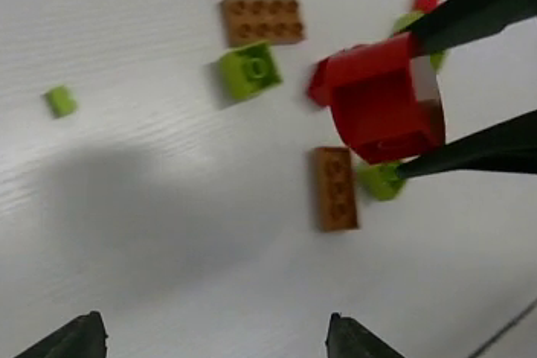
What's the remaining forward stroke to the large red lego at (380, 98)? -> around 106 mm
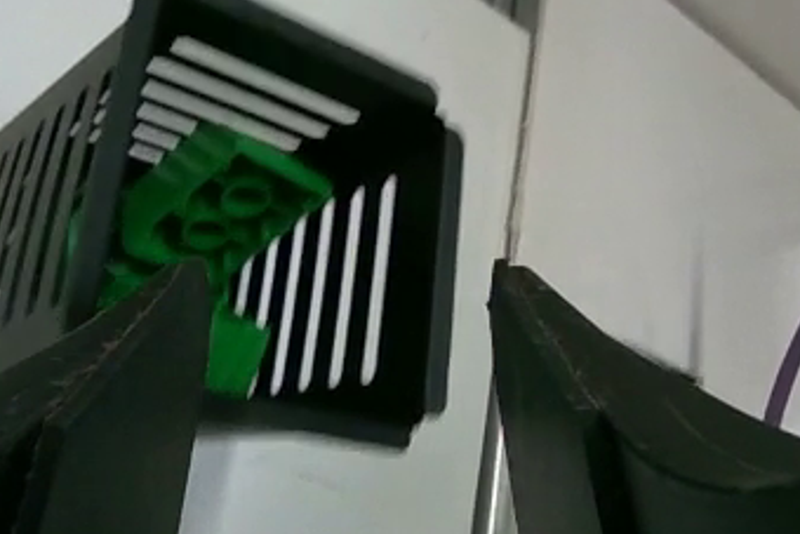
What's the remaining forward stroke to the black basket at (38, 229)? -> around 31 mm
